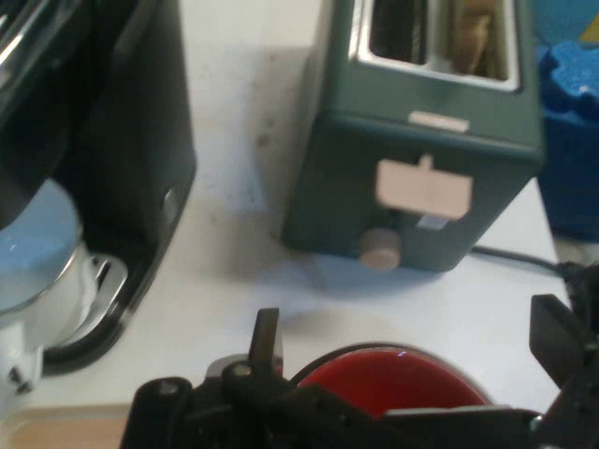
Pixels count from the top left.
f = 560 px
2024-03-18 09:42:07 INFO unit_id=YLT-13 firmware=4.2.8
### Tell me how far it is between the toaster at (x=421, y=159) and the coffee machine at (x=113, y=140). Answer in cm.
Best guess: 16.2cm.

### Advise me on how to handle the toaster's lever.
Press it straight down gently.

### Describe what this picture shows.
A dark green toaster with a beige lever and knob stands on a white surface, with a black machine holding a white cup on the left, a red bowl-like object below, and black gripper parts at the bottom edge.

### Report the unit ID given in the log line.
The unit ID is YLT-13.

